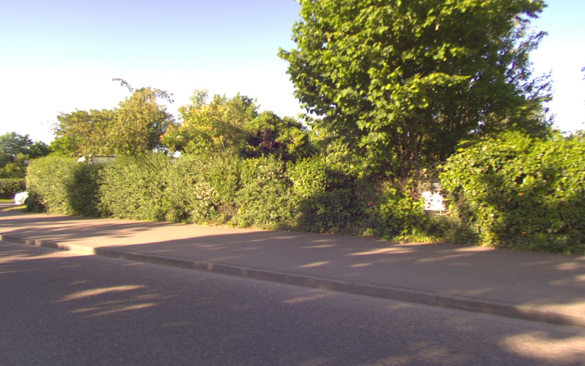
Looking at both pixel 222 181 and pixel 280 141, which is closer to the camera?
pixel 222 181

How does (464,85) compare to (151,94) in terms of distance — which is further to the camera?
(151,94)

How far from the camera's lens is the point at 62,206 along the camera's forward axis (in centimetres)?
1454

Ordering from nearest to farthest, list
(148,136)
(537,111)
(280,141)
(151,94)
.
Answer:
(537,111) < (151,94) < (148,136) < (280,141)

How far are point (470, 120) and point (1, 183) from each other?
3182cm

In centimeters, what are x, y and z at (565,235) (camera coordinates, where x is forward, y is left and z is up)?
(678, -462, -87)

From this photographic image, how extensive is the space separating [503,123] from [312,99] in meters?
4.98

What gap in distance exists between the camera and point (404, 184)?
8534 millimetres

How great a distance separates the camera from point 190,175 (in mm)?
11149

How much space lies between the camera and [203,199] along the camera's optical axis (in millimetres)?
10889

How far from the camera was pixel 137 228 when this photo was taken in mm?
9394

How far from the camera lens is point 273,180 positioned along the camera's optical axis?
396 inches

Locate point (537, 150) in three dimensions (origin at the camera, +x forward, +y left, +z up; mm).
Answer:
(7166, -4427, 585)

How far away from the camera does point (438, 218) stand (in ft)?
26.5

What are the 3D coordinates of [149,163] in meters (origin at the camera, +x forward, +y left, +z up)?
(11.89, 4.69, 0.61)

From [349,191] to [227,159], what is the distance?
12.2 feet

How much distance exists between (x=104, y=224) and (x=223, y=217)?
3405 mm

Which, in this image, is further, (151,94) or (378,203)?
(151,94)

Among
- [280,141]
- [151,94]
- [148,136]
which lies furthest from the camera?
[280,141]

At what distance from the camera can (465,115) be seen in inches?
394

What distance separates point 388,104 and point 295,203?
11.4 feet

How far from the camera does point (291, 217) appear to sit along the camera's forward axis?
32.1 feet

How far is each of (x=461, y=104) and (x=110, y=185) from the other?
1113 centimetres
